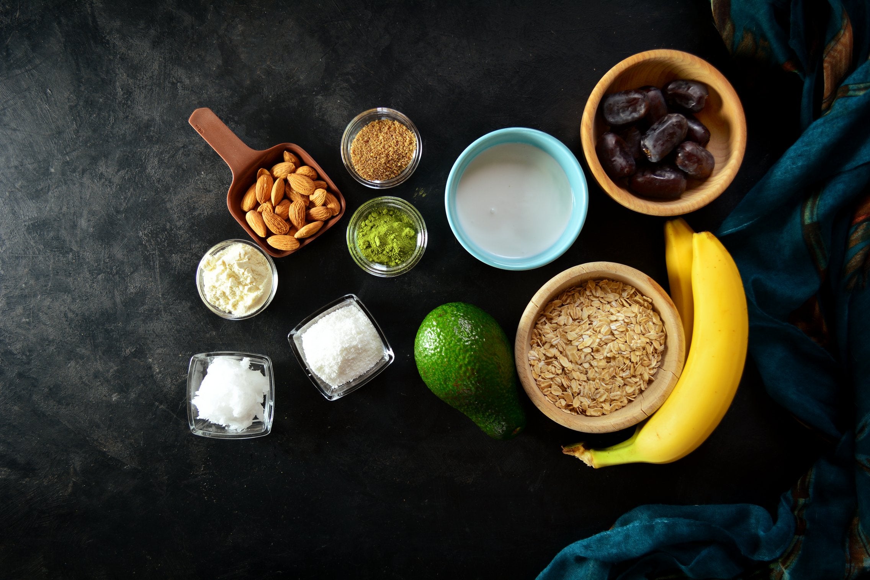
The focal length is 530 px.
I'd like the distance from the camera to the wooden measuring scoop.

449 mm.

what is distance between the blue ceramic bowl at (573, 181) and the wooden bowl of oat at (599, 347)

136 mm.

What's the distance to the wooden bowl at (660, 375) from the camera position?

417 mm.

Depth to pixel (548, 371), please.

425 mm.

